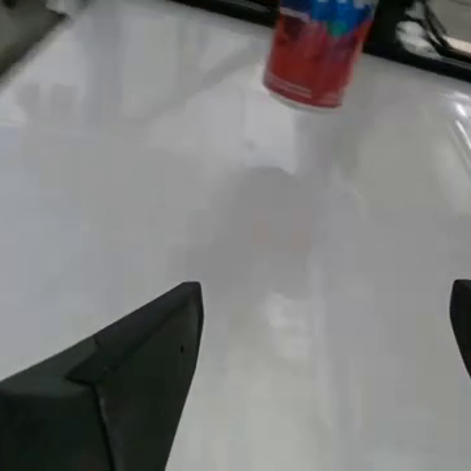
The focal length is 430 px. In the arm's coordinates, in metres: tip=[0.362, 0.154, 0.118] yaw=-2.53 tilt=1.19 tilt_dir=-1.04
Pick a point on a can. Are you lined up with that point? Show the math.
Can: pixel (323, 26)
Spot straight below the gripper: below the image
Gap right in the image ≈ 0.009 m
Gap up in the image ≈ 0.241 m
Image right, in the arm's axes = (cos(yaw), sin(yaw)) = (cos(-2.53), sin(-2.53)) = (-0.819, -0.574)
Image up, in the arm's axes = (-sin(yaw), cos(yaw)) = (0.574, -0.819)
Move = gap right × image right + gap up × image up = 0.009 × (-0.819, -0.574) + 0.241 × (0.574, -0.819) = (0.131, -0.203) m
Target = tip + move = (0.362, 0.154) + (0.131, -0.203) = (0.493, -0.049) m
Distance to move = √(0.131² + (-0.203)²) = 0.242 m
Lined up (within 0.02 m)? 0.242 ≥ 0.02, so no
